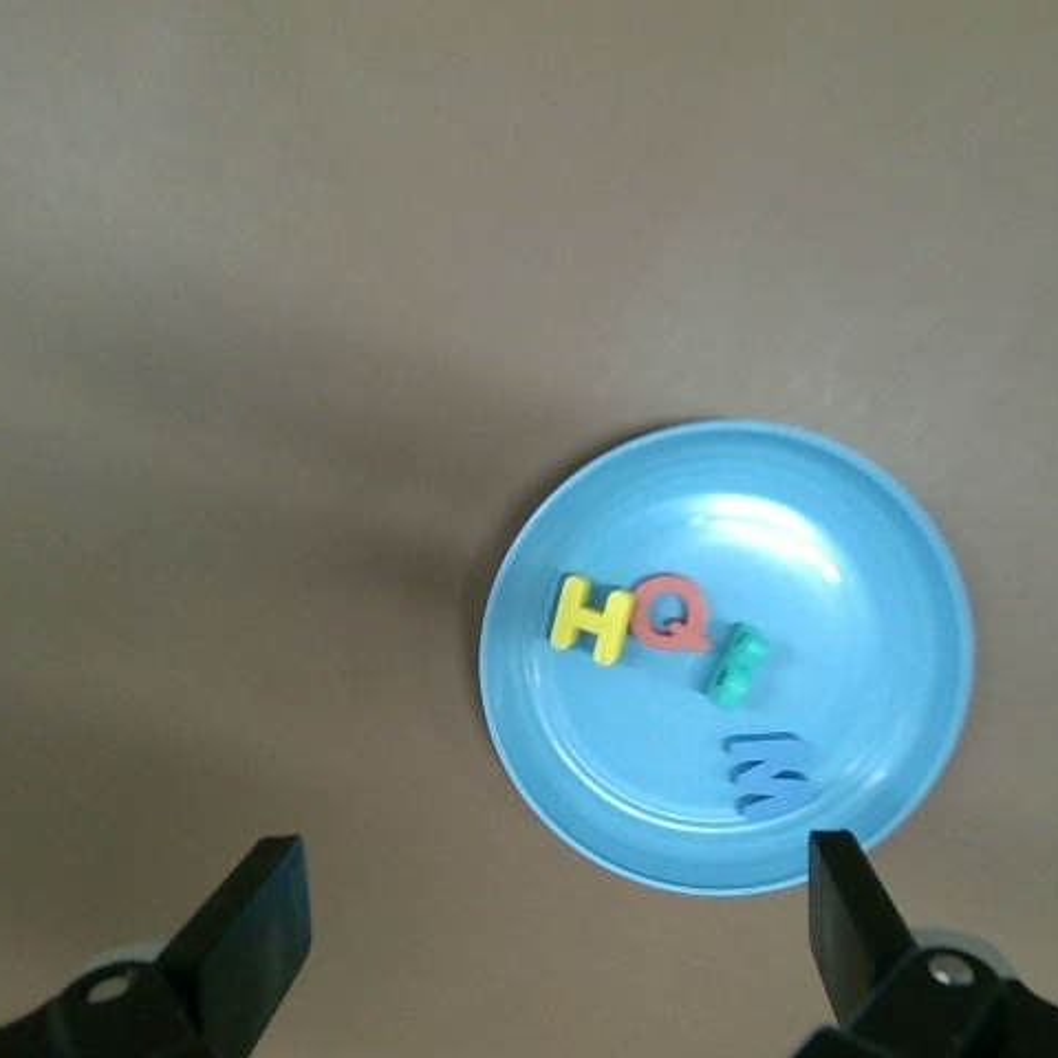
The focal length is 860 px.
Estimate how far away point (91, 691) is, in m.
0.368
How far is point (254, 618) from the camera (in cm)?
36.4
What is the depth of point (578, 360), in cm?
34.9
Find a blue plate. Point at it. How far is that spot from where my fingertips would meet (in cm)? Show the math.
Where the fingertips would meet: pixel (559, 843), depth ~ 16.4 cm
Blue plate: pixel (854, 574), depth ~ 35.6 cm
Ahead = object depth - fingertip depth = 35.6 - 16.4 = 19.2 cm
Right of the fingertips ~ 11.0 cm
Down from the fingertips ~ -4.2 cm
Straight-line distance = sqrt(ahead**2 + right**2 + down**2) = sqrt(19.2**2 + 11.0**2 + (-4.2)**2) = 22.5 cm
